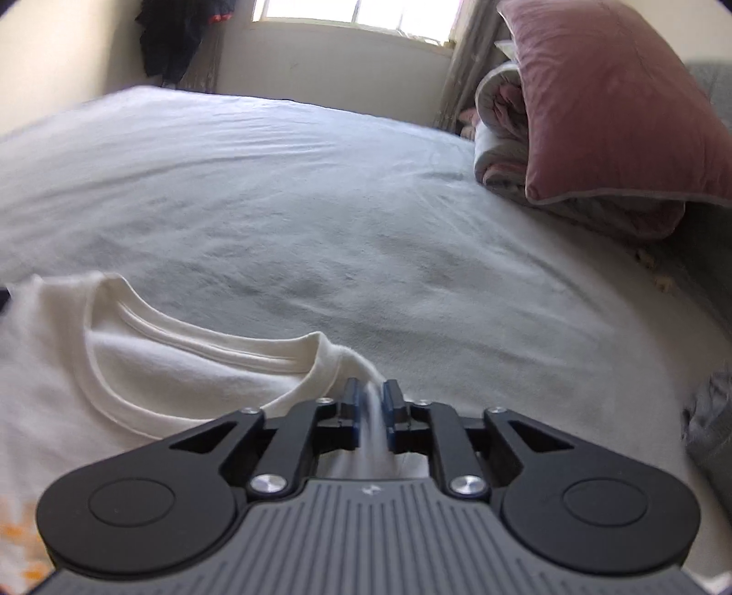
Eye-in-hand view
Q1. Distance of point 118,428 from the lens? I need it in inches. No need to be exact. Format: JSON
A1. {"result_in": 4}

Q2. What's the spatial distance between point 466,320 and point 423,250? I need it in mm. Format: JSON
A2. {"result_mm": 98}

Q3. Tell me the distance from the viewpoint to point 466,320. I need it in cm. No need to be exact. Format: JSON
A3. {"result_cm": 24}

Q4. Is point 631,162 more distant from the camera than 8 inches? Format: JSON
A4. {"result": true}

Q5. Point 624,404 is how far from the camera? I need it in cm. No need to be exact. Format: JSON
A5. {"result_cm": 20}

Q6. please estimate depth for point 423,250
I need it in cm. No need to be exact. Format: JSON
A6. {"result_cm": 31}

